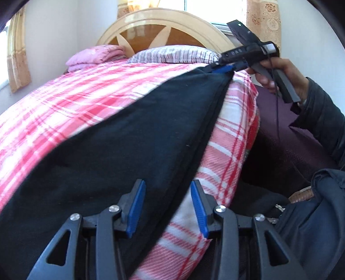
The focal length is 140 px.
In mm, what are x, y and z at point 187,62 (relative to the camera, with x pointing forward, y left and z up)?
(672, -87, 437)

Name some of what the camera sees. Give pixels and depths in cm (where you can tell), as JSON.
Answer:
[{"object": "dark bag", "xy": [315, 218]}, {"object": "red plaid bed", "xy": [60, 103], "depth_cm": 30.2}, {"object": "wooden headboard", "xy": [163, 28]}]

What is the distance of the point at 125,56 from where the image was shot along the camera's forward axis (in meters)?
1.181

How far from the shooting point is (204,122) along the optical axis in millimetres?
184

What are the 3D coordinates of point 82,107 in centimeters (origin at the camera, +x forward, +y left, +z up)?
(25.7, 20.5, 7.8)

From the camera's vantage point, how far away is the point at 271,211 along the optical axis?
0.488 ft

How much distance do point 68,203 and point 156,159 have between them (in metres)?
0.106

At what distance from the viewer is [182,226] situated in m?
0.105

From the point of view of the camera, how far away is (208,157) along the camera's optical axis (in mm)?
154

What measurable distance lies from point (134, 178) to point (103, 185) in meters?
0.033

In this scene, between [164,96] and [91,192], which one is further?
[164,96]

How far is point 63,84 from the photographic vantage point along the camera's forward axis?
1.726ft

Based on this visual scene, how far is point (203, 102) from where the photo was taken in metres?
0.213

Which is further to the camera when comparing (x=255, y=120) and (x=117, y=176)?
(x=255, y=120)

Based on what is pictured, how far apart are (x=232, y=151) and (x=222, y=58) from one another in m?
0.175

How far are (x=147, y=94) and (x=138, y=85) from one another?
0.087m

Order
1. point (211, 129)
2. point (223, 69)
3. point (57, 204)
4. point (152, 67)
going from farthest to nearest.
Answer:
point (152, 67), point (223, 69), point (211, 129), point (57, 204)

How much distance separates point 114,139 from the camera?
160 mm
